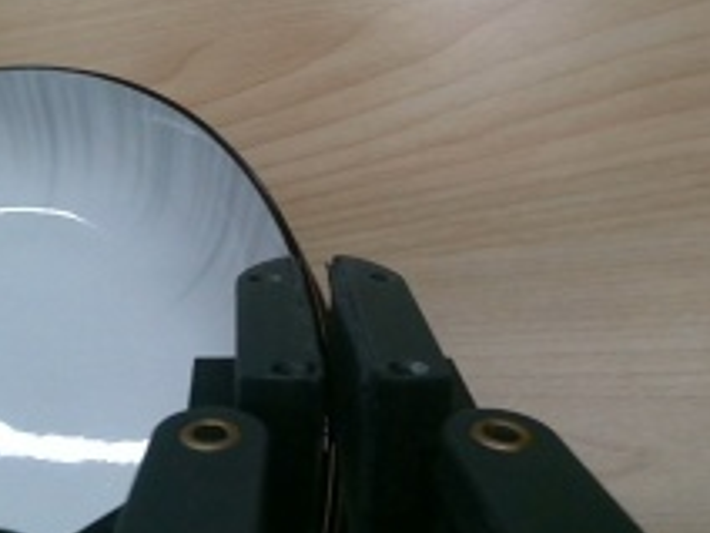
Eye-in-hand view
Can you tell how far pixel (370, 105) is from the camera? Answer in inches. Leave out the unit.
Answer: 7.9
Depth estimate for pixel (510, 105), please. Answer in inches. Leave out the unit.
Answer: 7.6
Depth estimate for pixel (698, 420), please. Answer in inches. Leave out the unit.
Answer: 5.8
Which of these two is further from the camera: pixel (5, 501), pixel (195, 58)?
Answer: pixel (195, 58)
